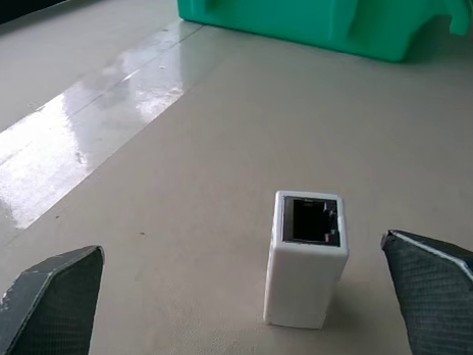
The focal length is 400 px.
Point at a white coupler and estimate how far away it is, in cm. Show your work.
Location: (307, 256)
Edges: (269, 256), (344, 264)
Span in pixels = √((344 − 269)² + (264 − 256)²) = 75 px
Physical span ≈ 1.7 cm
Depth = focal length × physical span / span in pixels = 400 × 1.7 / 75 = 9.1 cm
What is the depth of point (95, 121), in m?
0.205
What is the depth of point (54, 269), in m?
0.076
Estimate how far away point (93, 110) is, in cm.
21.3
